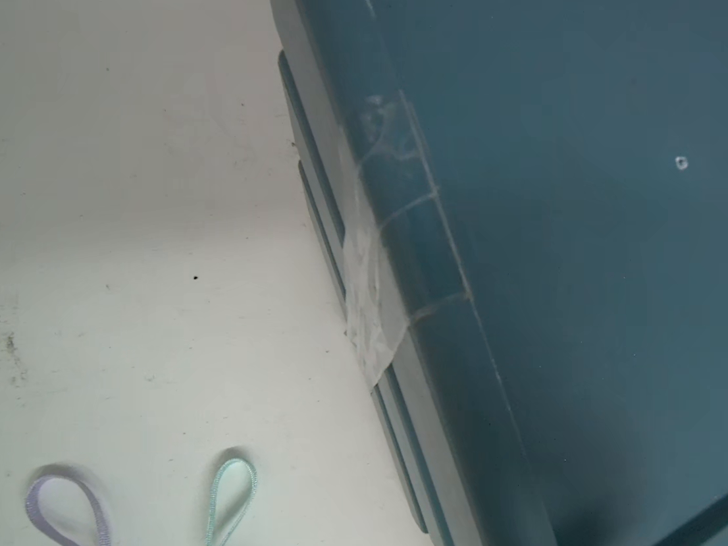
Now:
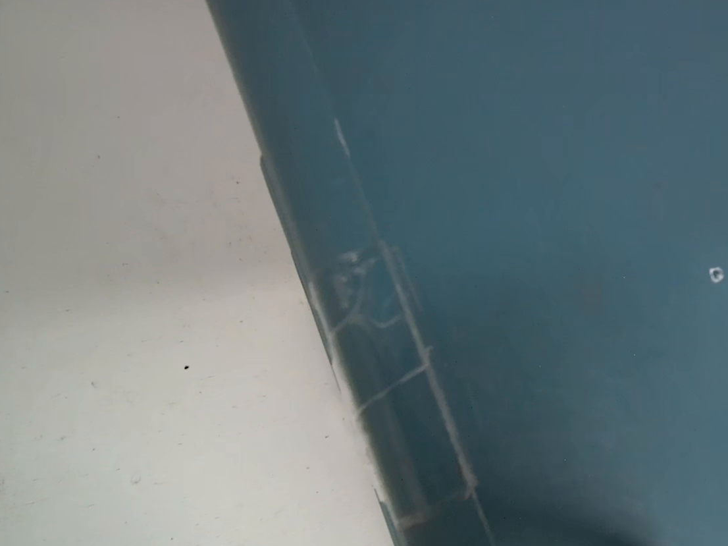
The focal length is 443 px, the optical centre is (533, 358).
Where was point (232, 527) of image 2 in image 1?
[239, 426]
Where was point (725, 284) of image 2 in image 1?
[686, 172]
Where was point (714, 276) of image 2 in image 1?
[679, 164]
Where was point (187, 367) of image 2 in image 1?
[196, 278]
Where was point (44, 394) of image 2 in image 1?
[62, 293]
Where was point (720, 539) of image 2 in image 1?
[668, 379]
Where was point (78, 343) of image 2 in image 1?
[93, 248]
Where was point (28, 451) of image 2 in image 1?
[49, 345]
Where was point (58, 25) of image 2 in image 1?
out of view
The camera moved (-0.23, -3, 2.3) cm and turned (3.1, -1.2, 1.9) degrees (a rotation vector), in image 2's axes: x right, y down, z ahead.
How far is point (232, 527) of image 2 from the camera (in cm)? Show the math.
In image 1: (239, 426)
Lens distortion: small, but non-square pixels can throw off triangulation
Depth by eye ≈ 25.6 cm
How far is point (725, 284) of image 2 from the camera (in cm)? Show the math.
In image 1: (686, 172)
Lens distortion: small, but non-square pixels can throw off triangulation
Depth by eye ≈ 12.6 cm
